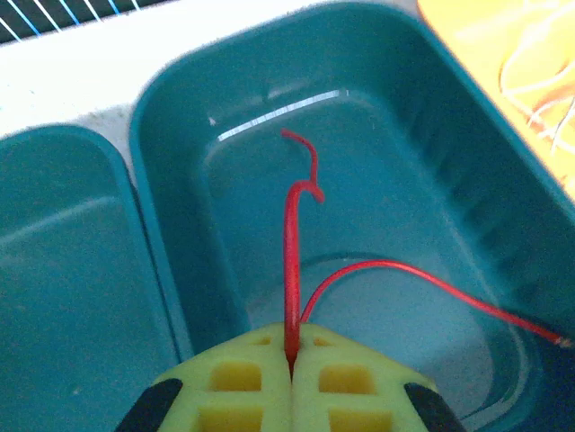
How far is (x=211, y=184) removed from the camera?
225mm

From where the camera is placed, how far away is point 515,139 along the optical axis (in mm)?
151

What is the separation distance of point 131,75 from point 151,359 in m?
0.216

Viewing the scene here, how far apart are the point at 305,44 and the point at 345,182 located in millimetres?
85

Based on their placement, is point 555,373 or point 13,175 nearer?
point 555,373

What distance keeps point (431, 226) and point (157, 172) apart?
15.4cm

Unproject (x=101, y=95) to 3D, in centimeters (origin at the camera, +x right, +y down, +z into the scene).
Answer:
(-14.6, -9.4, 27.2)

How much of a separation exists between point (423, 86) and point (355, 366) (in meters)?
0.171

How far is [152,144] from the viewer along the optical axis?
7.14 inches

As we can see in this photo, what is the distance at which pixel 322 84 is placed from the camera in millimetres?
231

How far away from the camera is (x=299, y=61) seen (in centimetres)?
21.5

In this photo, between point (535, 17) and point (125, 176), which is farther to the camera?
point (535, 17)

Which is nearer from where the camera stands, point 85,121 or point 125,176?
point 125,176

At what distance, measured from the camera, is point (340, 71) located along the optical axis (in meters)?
0.225

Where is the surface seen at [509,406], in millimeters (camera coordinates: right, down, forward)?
(106, 91, 165)

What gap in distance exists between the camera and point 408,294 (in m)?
0.190

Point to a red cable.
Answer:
(290, 244)

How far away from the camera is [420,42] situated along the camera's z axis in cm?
18.2
